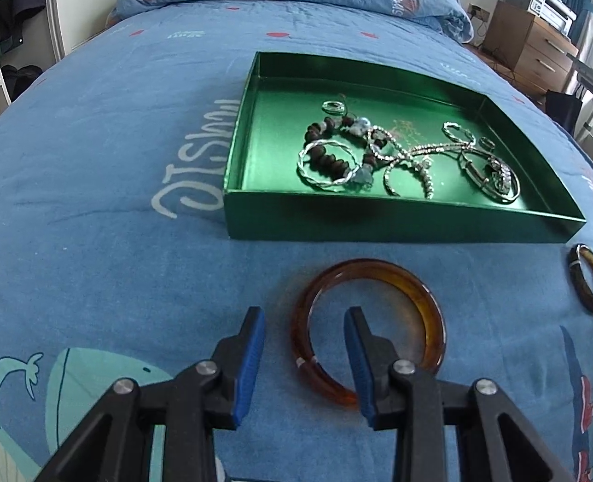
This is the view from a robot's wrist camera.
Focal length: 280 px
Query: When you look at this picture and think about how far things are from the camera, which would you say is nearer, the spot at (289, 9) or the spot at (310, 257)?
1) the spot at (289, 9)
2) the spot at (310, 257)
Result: 2
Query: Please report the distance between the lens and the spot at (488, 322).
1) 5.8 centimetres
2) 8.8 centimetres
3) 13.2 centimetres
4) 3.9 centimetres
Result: 3
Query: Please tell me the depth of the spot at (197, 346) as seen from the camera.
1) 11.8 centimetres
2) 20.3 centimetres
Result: 1
